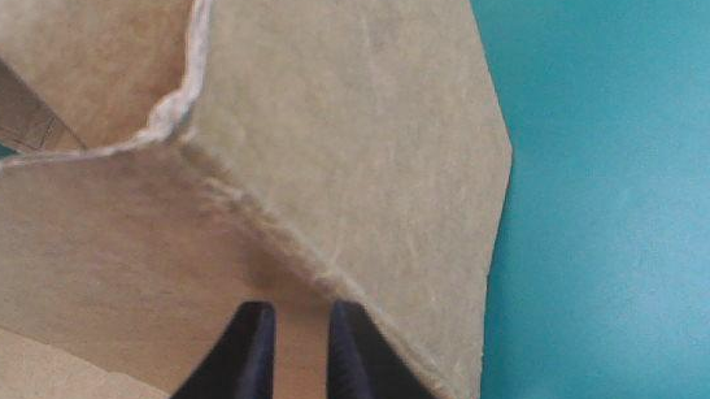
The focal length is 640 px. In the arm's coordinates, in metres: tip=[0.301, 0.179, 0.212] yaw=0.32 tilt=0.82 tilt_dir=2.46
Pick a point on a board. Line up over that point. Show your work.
Board: at (361, 131)
Where the gripper would land: (444, 364)
Offset right in the picture ≈ 0.012 m (measured in the arm's xy plane; from this camera angle, the point appears left of the landing spot)
Offset up in the picture ≈ 0.042 m
Picture right, in the arm's axes = (cos(yaw), sin(yaw)) = (cos(0.32), sin(0.32)) = (0.949, 0.315)
Picture up, in the arm's axes = (-sin(yaw), cos(yaw)) = (-0.315, 0.949)
Move = offset right × picture right + offset up × picture up = 0.012 × (0.949, 0.315) + 0.042 × (-0.315, 0.949) = (-0.002, 0.044) m
New position = tip + move = (0.301, 0.179) + (-0.002, 0.044) = (0.299, 0.223) m
Length of the move = √((-0.002)² + 0.044²) = 0.044 m
Lined up already (within 0.02 m)? 0.044 ≥ 0.02, so no
